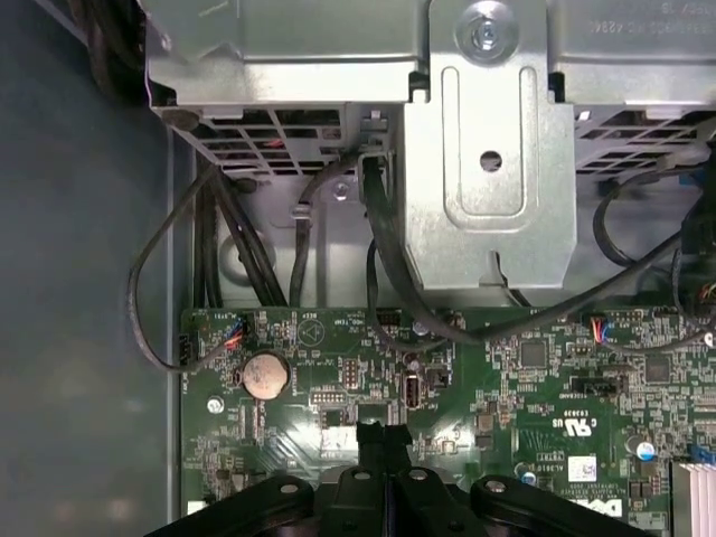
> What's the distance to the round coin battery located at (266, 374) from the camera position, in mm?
It's roughly 198 millimetres from the lens.
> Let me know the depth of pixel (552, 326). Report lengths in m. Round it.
Roughly 0.21 metres from the viewpoint.
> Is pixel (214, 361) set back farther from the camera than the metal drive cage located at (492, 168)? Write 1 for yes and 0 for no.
1
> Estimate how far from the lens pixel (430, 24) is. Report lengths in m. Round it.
Looks like 0.13 metres.
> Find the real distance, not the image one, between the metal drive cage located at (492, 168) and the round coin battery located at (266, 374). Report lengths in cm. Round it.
Roughly 13 centimetres.
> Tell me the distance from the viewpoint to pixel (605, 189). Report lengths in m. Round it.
I'd say 0.22 metres.
